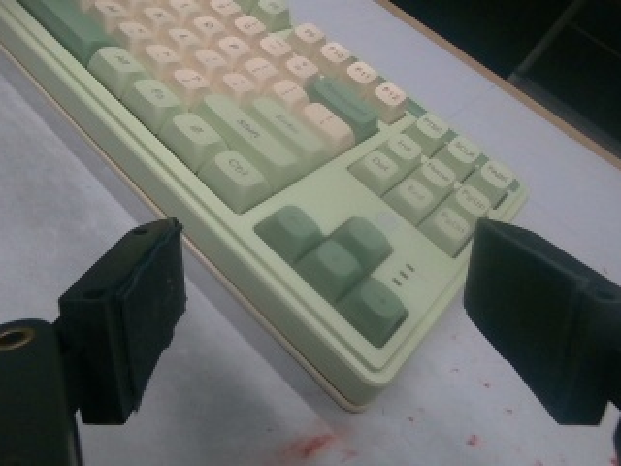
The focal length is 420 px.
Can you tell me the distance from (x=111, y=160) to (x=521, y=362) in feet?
0.507

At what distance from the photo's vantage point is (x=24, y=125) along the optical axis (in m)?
0.164

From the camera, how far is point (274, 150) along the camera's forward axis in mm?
164

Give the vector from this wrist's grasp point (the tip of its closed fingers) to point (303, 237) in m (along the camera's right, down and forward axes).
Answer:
(-0.006, -0.005, 0.029)

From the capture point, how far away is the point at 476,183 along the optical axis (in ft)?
0.657

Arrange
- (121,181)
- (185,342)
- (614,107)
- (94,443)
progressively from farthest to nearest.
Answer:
(614,107) > (121,181) > (185,342) > (94,443)

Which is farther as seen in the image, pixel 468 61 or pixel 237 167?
pixel 468 61

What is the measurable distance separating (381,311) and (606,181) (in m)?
0.314

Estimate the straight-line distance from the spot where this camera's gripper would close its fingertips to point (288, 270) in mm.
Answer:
31

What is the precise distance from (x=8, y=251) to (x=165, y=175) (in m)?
0.055

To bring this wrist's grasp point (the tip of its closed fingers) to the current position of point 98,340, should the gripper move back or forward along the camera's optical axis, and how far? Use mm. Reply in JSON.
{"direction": "back", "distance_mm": 48}

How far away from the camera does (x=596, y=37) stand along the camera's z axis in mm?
1345

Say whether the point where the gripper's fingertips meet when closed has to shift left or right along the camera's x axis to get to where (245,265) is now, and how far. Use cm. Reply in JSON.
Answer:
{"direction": "left", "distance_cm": 2.6}

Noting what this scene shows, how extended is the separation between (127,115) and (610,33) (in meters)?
1.623

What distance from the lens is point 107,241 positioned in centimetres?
14.5

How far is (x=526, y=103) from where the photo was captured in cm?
40.7

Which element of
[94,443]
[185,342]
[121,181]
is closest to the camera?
[94,443]

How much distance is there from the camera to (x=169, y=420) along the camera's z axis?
0.387ft

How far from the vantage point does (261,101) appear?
18.1 centimetres

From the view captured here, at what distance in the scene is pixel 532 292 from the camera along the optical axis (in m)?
0.083

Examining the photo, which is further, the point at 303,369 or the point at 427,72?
the point at 427,72

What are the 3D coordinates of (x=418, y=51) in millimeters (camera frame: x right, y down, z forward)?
(97, -164, 383)

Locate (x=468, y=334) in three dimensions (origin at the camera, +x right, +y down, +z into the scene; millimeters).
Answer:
(67, 44, 184)

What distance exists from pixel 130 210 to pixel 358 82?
0.127 meters

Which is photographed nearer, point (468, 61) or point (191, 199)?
point (191, 199)

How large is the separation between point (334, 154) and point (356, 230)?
0.154ft

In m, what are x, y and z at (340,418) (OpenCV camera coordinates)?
(0.010, 0.060, 0.138)
